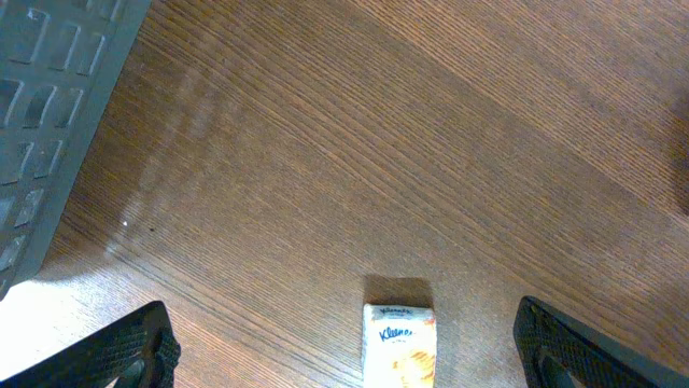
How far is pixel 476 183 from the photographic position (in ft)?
0.878

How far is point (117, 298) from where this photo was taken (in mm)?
292

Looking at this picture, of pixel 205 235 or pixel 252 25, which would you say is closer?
pixel 252 25

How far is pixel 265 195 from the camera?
275 millimetres

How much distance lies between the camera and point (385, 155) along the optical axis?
26.7cm

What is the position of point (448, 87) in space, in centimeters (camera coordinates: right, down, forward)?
(7.7, -7.9, 25.9)

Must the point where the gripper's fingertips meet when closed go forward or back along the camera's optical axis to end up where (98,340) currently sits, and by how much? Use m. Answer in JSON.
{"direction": "back", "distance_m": 0.025}

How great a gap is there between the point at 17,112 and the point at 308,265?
0.665ft

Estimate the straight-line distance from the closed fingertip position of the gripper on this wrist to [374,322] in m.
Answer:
0.181

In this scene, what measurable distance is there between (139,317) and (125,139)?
0.785 ft

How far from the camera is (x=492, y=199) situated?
0.269m

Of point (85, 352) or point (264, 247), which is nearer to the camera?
point (85, 352)

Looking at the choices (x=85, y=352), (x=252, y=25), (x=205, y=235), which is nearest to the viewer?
(x=85, y=352)

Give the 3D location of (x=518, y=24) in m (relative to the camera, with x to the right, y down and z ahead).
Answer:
(0.125, -0.123, 0.250)

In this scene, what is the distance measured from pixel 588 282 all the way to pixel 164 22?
1.263ft

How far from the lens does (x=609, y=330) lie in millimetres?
280

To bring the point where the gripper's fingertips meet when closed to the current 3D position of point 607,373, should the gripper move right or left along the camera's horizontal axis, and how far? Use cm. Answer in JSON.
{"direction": "right", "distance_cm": 5.0}

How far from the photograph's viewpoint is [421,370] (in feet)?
0.866

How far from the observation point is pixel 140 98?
0.880ft

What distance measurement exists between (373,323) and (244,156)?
0.528 ft

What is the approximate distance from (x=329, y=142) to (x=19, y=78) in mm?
181

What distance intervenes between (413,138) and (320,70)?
87 mm

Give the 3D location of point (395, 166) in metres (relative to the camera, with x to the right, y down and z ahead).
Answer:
(0.039, -0.021, 0.268)

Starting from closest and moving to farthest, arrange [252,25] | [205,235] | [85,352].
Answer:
1. [85,352]
2. [252,25]
3. [205,235]

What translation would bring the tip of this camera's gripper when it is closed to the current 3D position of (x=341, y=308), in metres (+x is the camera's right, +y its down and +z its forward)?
(-0.002, 0.060, 0.191)

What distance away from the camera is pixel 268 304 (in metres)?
0.288
